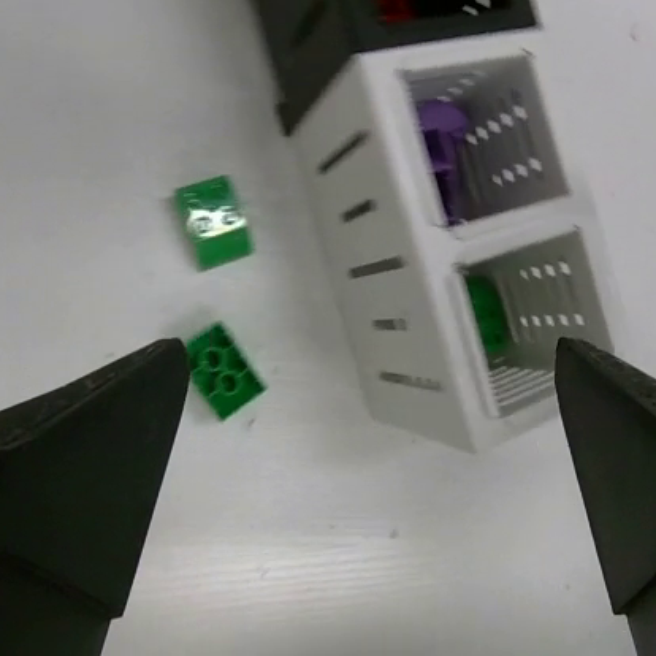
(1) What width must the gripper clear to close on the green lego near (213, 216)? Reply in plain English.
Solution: To fit around the green lego near (213, 216), the fingers should spread 3.2 centimetres.
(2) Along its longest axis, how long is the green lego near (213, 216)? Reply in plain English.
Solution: The longest measurement of the green lego near (213, 216) is around 4.6 centimetres.
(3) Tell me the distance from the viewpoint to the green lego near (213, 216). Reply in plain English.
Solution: The green lego near (213, 216) is at a depth of 35.0 centimetres.
